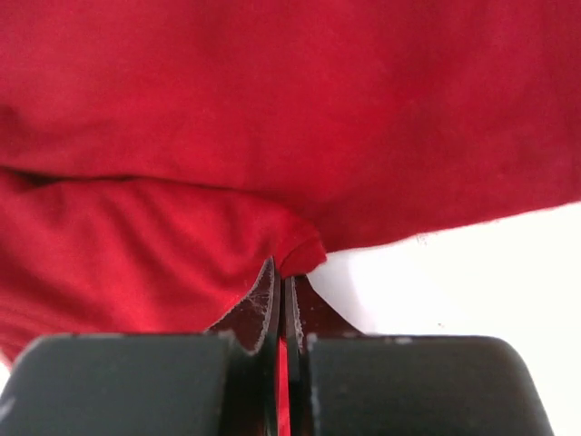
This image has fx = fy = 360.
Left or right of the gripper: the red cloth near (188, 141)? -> left
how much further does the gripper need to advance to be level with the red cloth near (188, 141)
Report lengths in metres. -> 0.043 metres
